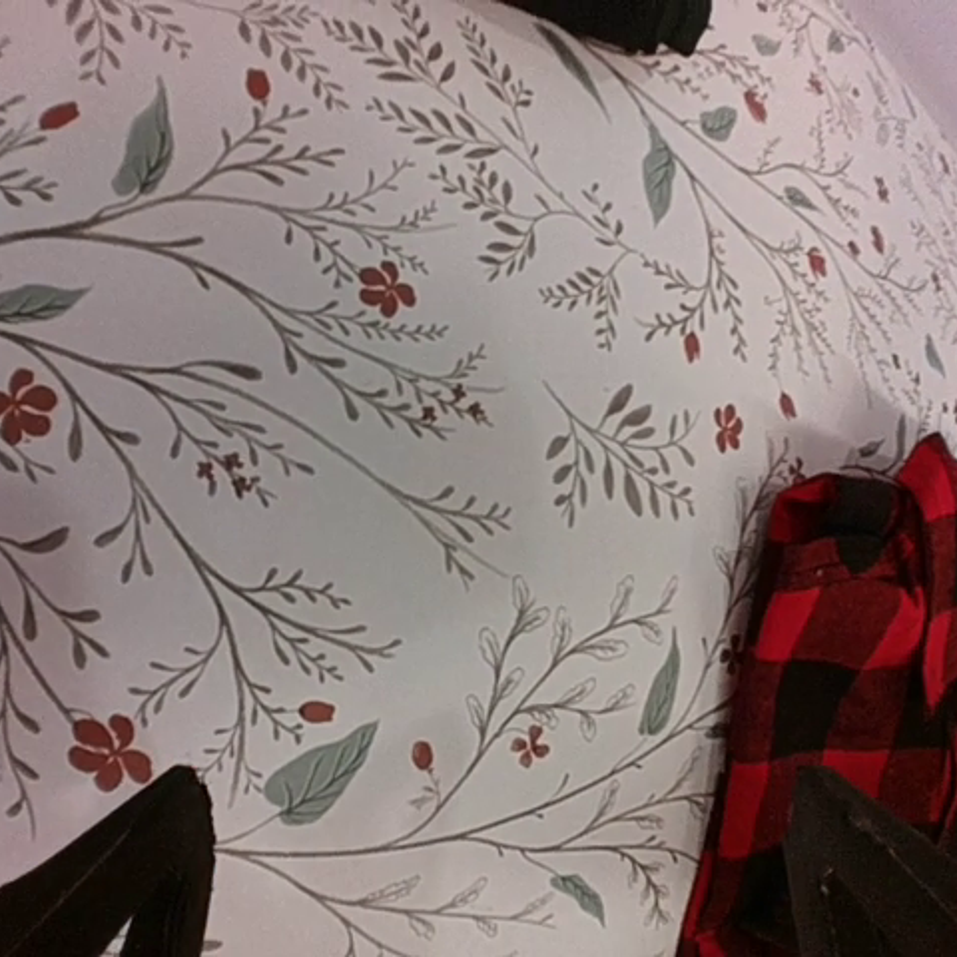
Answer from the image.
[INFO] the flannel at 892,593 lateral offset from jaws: Right 138 mm
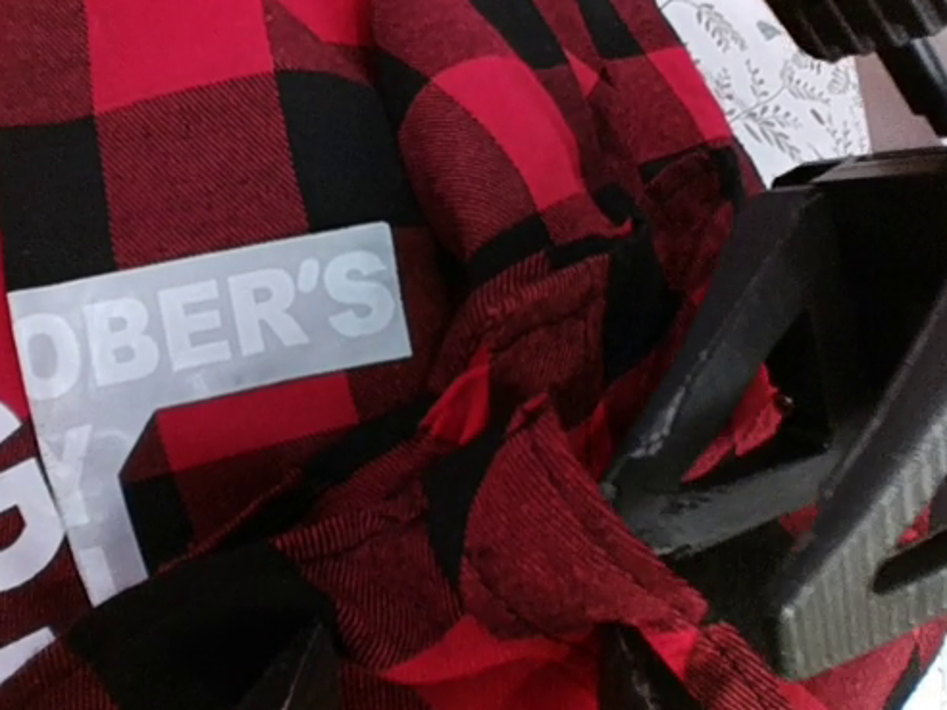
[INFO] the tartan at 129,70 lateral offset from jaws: Left 69 mm
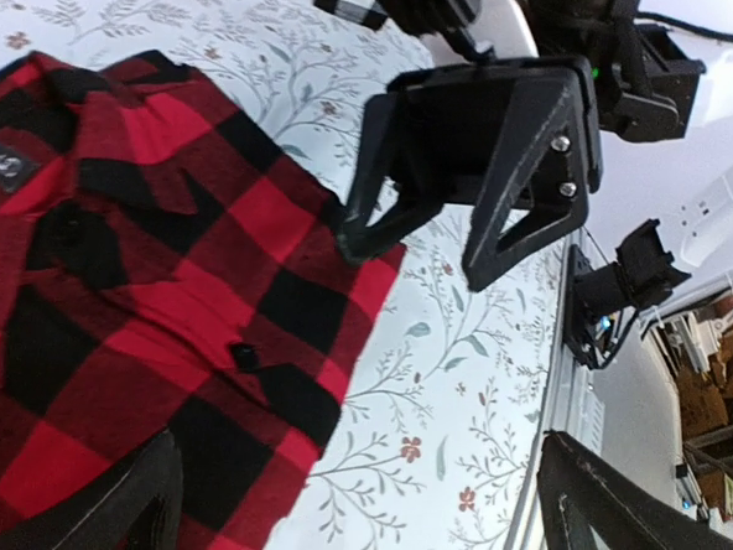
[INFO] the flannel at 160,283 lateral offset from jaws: Left 76 mm
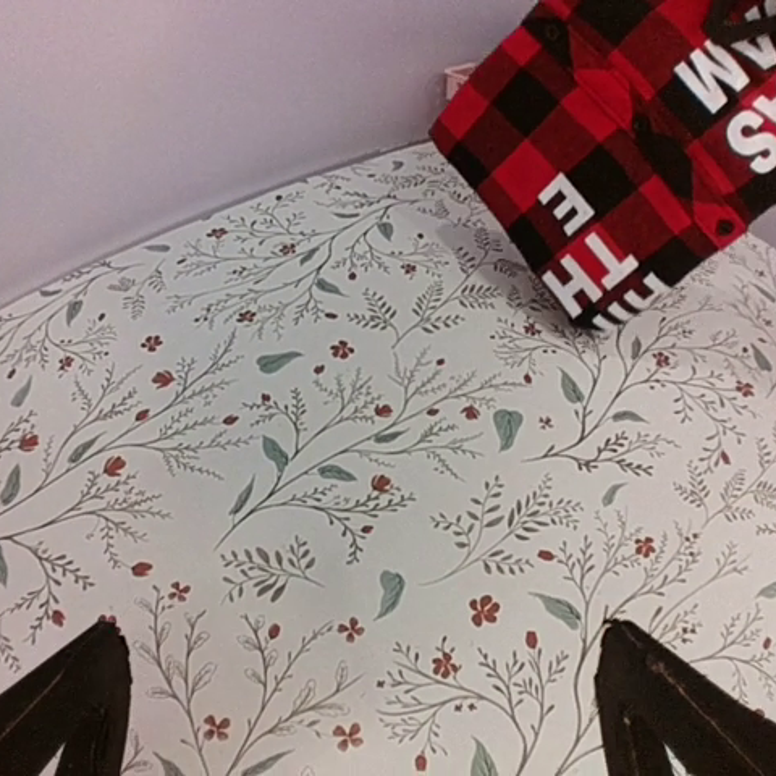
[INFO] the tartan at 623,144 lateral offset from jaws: Right 166 mm
